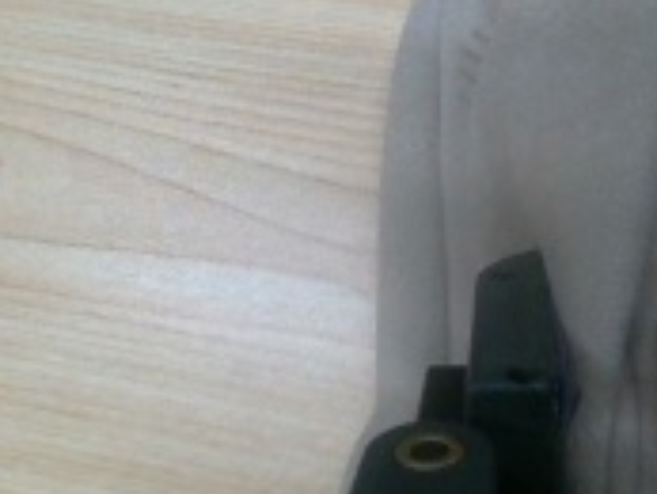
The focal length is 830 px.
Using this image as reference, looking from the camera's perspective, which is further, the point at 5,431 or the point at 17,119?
the point at 17,119

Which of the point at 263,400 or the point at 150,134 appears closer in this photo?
the point at 263,400

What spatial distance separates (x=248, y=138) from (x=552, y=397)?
89mm

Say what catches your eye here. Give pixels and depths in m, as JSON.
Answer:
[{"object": "grey glove", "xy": [563, 77], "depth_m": 0.103}]

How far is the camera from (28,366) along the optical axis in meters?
0.140

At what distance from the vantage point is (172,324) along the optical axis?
0.137 meters

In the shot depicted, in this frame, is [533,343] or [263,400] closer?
[533,343]

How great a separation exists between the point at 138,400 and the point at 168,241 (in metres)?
0.027

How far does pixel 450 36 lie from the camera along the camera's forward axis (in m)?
0.135

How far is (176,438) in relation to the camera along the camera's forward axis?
128 millimetres

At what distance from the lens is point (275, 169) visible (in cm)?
14.5

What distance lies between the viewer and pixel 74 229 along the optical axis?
150 mm

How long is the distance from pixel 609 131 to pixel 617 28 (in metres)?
0.016

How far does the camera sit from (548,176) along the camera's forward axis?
0.322ft

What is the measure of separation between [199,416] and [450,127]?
5.7 cm

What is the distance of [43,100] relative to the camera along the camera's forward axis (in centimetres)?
16.4

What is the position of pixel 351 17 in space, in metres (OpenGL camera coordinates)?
(0.005, 0.042, -0.156)

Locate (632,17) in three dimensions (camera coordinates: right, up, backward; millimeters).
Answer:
(39, 30, -102)
